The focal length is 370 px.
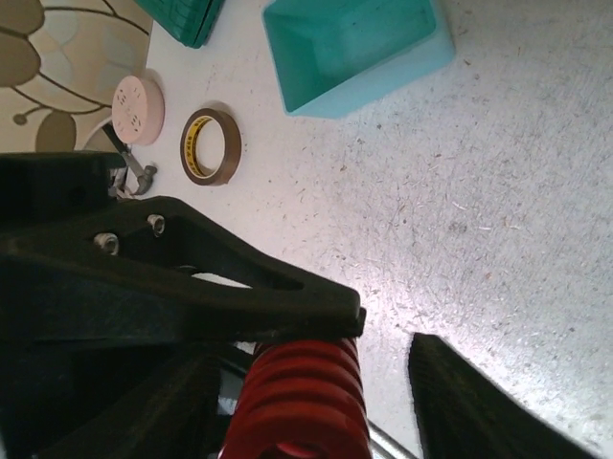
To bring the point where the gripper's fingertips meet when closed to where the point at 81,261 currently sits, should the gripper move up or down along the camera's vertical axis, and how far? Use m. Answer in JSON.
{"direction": "up", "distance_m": 0.025}

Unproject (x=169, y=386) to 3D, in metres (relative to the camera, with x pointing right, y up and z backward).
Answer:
(-0.025, -0.029, -0.067)

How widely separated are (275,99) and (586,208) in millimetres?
318

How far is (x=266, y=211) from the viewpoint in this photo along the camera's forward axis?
0.449 meters

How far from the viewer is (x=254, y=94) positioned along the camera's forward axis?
446mm

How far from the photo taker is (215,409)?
0.305 feet

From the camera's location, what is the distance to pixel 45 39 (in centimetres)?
53.6

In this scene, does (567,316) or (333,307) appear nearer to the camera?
(333,307)

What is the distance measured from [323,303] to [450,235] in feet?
0.865

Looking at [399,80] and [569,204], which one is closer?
[569,204]

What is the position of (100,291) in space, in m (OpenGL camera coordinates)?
(-0.045, -0.014, -0.081)

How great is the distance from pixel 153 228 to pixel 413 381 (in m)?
0.086

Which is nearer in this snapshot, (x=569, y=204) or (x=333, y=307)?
(x=333, y=307)

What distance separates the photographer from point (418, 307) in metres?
0.347

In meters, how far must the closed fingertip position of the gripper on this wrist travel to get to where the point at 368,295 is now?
0.290

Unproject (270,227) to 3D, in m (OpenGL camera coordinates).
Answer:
(-0.040, 0.001, -0.446)

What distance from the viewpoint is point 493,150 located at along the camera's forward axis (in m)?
0.301

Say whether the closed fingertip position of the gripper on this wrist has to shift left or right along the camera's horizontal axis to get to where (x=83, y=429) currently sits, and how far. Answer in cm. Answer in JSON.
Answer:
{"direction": "left", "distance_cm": 3.4}

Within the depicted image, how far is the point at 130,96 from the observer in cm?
55.4

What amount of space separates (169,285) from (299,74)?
0.319 meters

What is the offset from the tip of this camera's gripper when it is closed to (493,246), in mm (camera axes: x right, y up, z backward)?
(156, 18, -210)

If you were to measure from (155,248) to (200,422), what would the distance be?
5.6 cm

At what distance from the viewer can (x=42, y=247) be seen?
0.272ft

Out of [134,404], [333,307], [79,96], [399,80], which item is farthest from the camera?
[79,96]

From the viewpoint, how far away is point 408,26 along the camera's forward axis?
333mm

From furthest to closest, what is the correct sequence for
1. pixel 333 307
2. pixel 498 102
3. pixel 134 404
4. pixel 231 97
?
pixel 231 97, pixel 498 102, pixel 333 307, pixel 134 404

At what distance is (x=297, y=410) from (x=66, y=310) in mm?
56
